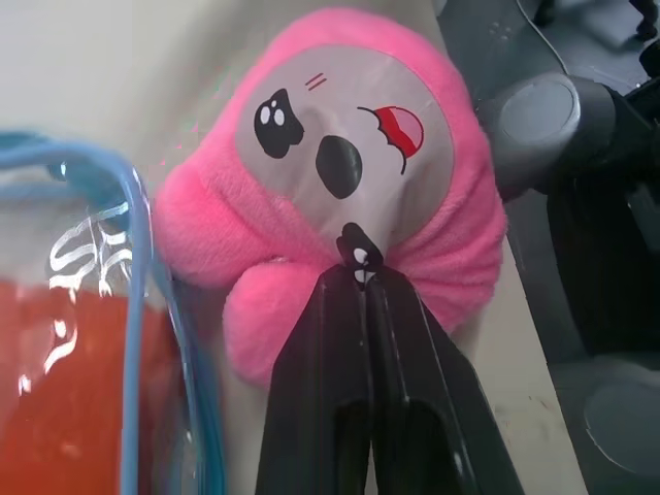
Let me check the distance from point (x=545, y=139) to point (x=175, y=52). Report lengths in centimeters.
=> 27.1 cm
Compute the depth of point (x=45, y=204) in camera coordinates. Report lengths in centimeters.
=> 13.5 cm
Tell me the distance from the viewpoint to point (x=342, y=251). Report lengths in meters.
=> 0.090 m
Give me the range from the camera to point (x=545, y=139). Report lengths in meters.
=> 0.311 m
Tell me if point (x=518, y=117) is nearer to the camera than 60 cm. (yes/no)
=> Yes
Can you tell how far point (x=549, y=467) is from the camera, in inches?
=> 4.8 in
